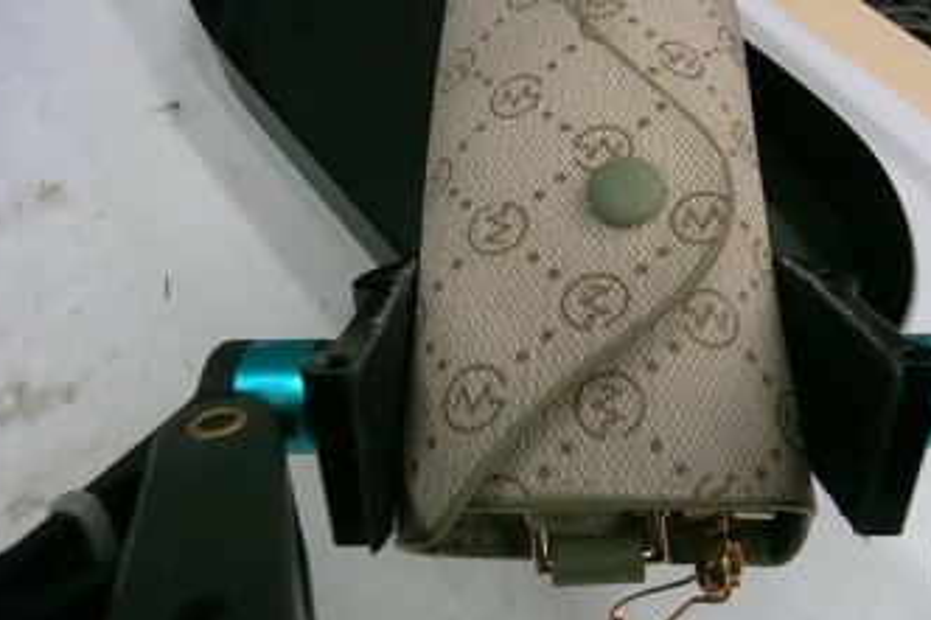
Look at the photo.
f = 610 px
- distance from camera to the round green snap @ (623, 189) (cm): 9
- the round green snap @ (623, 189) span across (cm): 1
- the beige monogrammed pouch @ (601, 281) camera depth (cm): 9
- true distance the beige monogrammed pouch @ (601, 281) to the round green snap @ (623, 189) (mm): 14
